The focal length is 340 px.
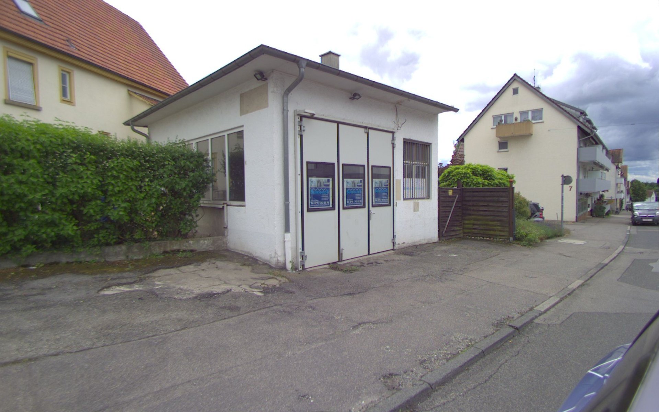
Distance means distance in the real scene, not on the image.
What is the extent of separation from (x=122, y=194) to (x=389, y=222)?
21.4ft

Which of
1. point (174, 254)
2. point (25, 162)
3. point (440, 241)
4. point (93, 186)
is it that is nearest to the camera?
point (25, 162)

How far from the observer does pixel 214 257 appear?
7482 mm

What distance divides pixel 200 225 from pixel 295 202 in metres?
3.77

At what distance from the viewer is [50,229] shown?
636 centimetres

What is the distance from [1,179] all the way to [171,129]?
5.41 meters

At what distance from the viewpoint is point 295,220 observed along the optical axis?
7.29 meters

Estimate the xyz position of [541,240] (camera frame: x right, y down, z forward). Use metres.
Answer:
(7.97, 1.37, 12.53)

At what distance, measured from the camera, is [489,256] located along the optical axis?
9.12 m

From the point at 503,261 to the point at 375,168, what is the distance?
14.0 ft

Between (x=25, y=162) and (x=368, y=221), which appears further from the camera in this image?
(x=368, y=221)

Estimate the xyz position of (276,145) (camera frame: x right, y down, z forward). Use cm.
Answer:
(-100, -111, 696)

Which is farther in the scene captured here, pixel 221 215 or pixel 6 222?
pixel 221 215

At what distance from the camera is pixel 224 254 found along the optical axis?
25.4 feet

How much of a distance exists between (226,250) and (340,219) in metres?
2.83

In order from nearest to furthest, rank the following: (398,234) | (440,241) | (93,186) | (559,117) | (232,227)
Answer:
(93,186), (232,227), (398,234), (440,241), (559,117)

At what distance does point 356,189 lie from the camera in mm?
8521

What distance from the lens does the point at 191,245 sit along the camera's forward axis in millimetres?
7976

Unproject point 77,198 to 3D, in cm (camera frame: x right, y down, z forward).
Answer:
(-482, -7, 663)

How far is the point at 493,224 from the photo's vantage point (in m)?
12.4

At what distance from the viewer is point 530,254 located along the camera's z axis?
9.58 meters

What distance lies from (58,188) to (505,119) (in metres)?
37.4

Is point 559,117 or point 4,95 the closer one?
point 4,95
